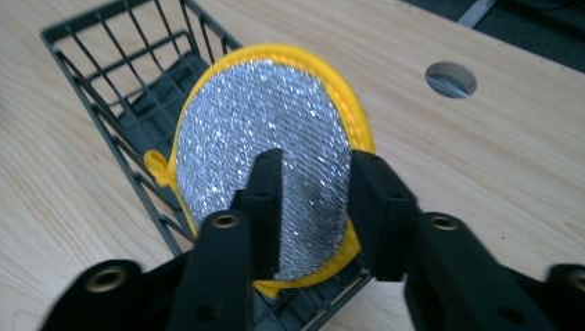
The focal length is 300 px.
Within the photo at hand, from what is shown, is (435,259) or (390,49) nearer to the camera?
(435,259)

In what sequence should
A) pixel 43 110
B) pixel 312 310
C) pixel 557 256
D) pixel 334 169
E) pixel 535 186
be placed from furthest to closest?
1. pixel 43 110
2. pixel 535 186
3. pixel 557 256
4. pixel 312 310
5. pixel 334 169

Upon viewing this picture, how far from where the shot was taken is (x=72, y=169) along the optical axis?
0.256 metres

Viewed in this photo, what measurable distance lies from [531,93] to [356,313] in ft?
0.875

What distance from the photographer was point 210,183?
0.149 m

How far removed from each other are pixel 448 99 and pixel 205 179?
9.68 inches

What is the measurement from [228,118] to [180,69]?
14.6 cm

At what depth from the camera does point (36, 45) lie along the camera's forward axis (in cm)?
32.9

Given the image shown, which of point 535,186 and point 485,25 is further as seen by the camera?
point 485,25

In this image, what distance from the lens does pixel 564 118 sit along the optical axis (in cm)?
27.4

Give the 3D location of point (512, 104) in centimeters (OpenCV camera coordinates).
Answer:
(20.7, -5.8, 28.2)

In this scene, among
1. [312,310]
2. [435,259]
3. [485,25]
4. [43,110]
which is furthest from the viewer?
[485,25]

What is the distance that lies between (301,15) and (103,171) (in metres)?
0.264

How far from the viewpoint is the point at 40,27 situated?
34.2 cm

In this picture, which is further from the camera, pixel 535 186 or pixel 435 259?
pixel 535 186

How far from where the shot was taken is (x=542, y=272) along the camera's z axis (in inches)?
8.33

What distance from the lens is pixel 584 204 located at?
0.235m

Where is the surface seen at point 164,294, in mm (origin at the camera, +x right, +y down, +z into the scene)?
(-28, 28, 66)

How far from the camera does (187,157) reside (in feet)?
0.505

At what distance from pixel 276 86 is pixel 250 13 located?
0.273 meters

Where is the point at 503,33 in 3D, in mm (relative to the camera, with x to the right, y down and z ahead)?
(866, -541, 1225)

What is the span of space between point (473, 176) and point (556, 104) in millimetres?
124

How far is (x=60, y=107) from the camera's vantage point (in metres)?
0.288
